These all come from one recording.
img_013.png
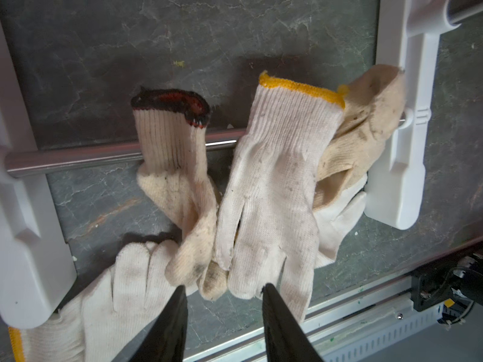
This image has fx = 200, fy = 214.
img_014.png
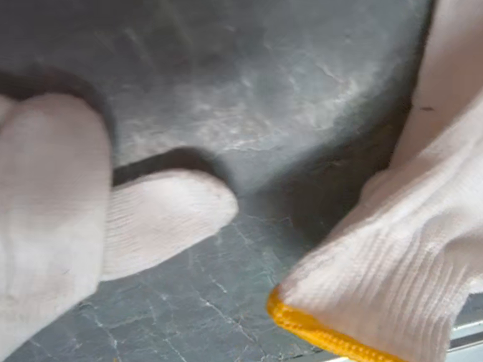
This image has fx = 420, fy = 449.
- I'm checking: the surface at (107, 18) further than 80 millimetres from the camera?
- yes
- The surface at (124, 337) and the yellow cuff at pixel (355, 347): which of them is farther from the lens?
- the surface at (124, 337)
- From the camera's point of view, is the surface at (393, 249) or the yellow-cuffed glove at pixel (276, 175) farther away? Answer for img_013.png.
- the surface at (393, 249)
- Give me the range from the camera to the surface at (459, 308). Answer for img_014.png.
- 159 millimetres
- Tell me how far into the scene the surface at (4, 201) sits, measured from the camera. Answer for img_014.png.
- 136 millimetres
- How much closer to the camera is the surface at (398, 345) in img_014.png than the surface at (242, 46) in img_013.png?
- 46 millimetres
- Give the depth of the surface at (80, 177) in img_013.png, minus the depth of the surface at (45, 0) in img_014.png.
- 48 millimetres
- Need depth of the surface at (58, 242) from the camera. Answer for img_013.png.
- 164 millimetres
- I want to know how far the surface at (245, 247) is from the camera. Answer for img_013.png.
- 177 millimetres
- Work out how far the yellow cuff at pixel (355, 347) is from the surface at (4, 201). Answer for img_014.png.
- 121 millimetres
